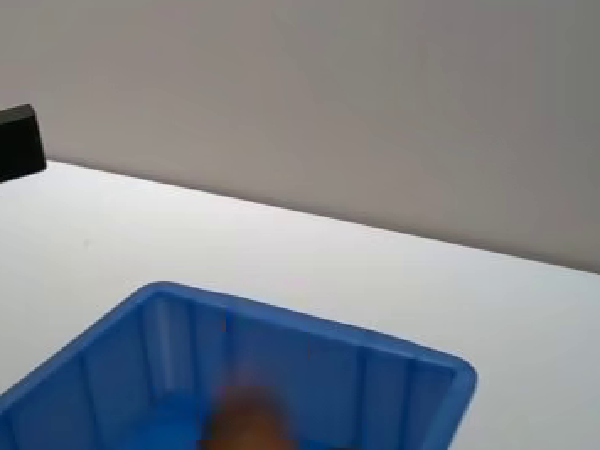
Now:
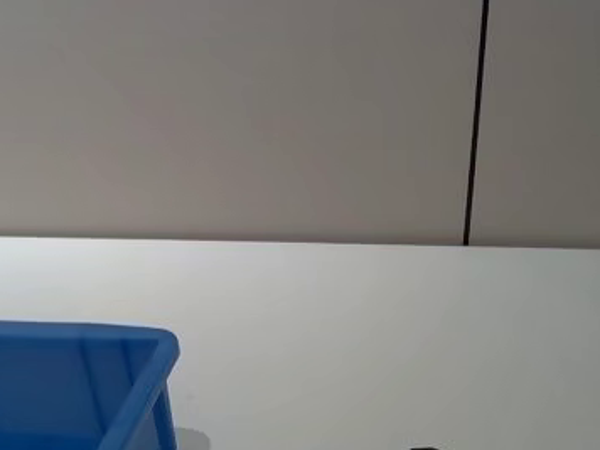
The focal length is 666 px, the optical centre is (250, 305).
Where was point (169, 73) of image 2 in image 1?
[472, 59]
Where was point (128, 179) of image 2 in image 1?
[393, 165]
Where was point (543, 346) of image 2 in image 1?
out of view
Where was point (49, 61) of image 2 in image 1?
[342, 29]
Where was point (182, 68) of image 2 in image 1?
[489, 56]
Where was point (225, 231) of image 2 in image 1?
[484, 240]
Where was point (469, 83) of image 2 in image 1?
out of view
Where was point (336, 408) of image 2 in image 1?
out of view
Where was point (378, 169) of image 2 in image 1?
out of view
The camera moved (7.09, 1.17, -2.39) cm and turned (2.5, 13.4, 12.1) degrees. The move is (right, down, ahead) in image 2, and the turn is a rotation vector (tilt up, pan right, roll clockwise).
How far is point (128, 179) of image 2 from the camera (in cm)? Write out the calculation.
In image 1: (393, 165)
Lens distortion: small
With the camera's turn undone = (393, 165) rotated by (-2.5, -13.4, -12.1) degrees = (207, 187)
Disparity in x = 207 - 128 = 79 px
Pixels from centre = 207 - 250 = -43 px
Depth = (focal length × move right - pixels from centre × move ahead) / disparity = (666 × 7.09 - (-43) × (-2.39)) / 79 = (4721.94 - 102.77) / 79 = 4619.17 / 79 = 58.5 cm
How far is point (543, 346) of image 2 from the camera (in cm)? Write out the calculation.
In image 1: out of view, so can't triangulate
Estimated depth ≈ 41.3 cm
